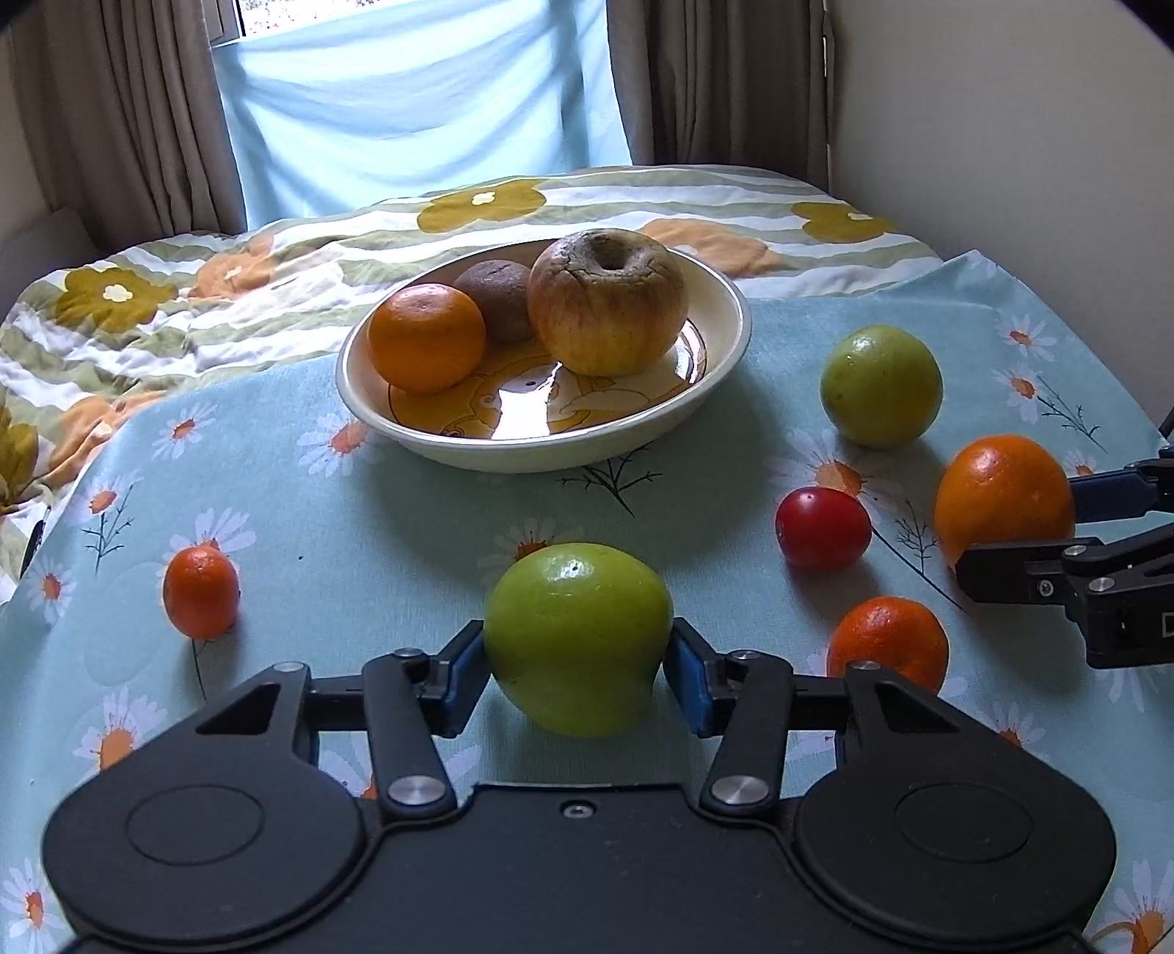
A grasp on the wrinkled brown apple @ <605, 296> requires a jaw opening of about 69 millimetres.
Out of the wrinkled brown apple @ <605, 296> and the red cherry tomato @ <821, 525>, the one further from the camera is the wrinkled brown apple.
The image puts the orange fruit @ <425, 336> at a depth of 232 millimetres.
